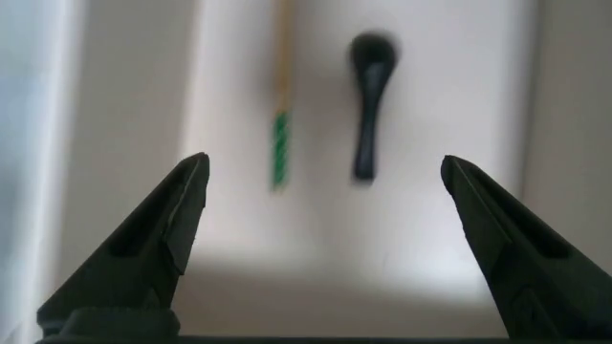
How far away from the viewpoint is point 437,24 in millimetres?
265

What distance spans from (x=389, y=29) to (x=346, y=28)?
0.043m

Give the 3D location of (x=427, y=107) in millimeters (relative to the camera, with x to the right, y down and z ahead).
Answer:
(115, -58, 286)

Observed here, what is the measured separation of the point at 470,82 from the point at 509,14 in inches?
2.39

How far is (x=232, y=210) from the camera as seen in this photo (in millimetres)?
284

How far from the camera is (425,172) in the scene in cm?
28.9

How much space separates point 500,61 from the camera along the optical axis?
0.898 feet

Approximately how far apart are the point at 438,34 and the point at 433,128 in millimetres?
82

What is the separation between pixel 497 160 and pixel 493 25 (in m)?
0.118

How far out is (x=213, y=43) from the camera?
0.244m

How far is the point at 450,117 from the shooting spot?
0.937 feet

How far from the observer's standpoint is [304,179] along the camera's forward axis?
275mm

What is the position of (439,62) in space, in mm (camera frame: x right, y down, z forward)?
(122, -97, 278)

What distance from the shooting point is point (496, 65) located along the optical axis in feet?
0.902

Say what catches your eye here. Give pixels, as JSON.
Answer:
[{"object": "spoon", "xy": [368, 108]}]
